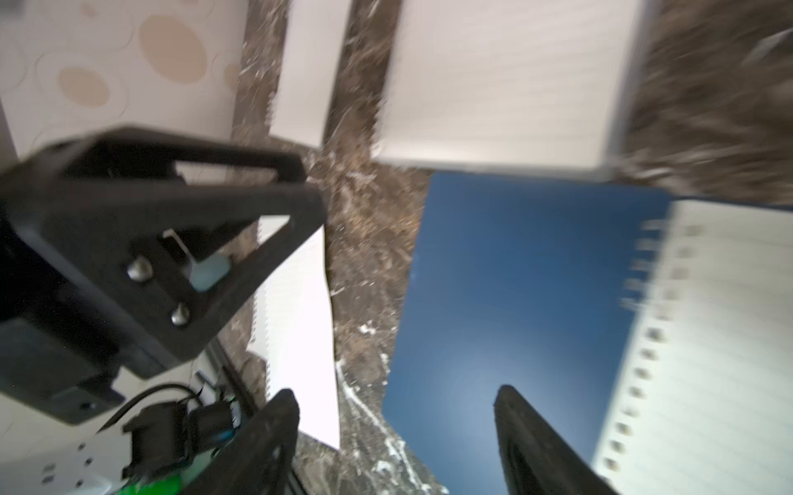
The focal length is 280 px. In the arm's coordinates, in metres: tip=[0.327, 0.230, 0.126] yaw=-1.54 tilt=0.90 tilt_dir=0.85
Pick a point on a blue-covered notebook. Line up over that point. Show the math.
Blue-covered notebook: pixel (607, 298)
Spot straight below the gripper: (516, 344)
Offset right in the picture ≈ 0.049 m
Offset up in the picture ≈ 0.031 m
Picture right, in the arm's axes = (cos(yaw), sin(yaw)) = (cos(-1.54), sin(-1.54)) = (0.031, -1.000)
Picture up, in the arm's axes = (-sin(yaw), cos(yaw)) = (1.000, 0.031)
Move = offset right × picture right + offset up × picture up = 0.049 × (0.031, -1.000) + 0.031 × (1.000, 0.031) = (0.033, -0.048) m
New position = tip + move = (0.327, 0.230) + (0.033, -0.048) = (0.360, 0.182) m
Distance to move = √(0.033² + (-0.048)²) = 0.058 m
Lined up already (within 0.02 m)? 0.058 ≥ 0.02, so no
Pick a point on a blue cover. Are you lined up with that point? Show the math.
Blue cover: pixel (513, 315)
Spot straight below the gripper: (516, 344)
Offset right in the picture ≈ -0.001 m
Offset up in the picture ≈ 0.017 m
Picture right, in the arm's axes = (cos(yaw), sin(yaw)) = (cos(-1.54), sin(-1.54)) = (0.031, -1.000)
Picture up, in the arm's axes = (-sin(yaw), cos(yaw)) = (1.000, 0.031)
Move = offset right × picture right + offset up × picture up = -0.001 × (0.031, -1.000) + 0.017 × (1.000, 0.031) = (0.017, 0.002) m
New position = tip + move = (0.327, 0.230) + (0.017, 0.002) = (0.344, 0.232) m
Distance to move = √(0.017² + 0.002²) = 0.017 m
Lined up (within 0.02 m)? 0.017 < 0.02, so yes
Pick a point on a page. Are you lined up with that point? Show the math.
Page: pixel (698, 427)
Spot straight below the gripper: (516, 344)
Offset right in the picture ≈ 0.079 m
Offset up in the picture ≈ -0.022 m
Picture right, in the arm's axes = (cos(yaw), sin(yaw)) = (cos(-1.54), sin(-1.54)) = (0.031, -1.000)
Picture up, in the arm's axes = (-sin(yaw), cos(yaw)) = (1.000, 0.031)
Move = offset right × picture right + offset up × picture up = 0.079 × (0.031, -1.000) + (-0.022) × (1.000, 0.031) = (-0.020, -0.080) m
New position = tip + move = (0.327, 0.230) + (-0.020, -0.080) = (0.307, 0.150) m
Distance to move = √((-0.020)² + (-0.080)²) = 0.082 m
Lined up (within 0.02 m)? 0.082 ≥ 0.02, so no
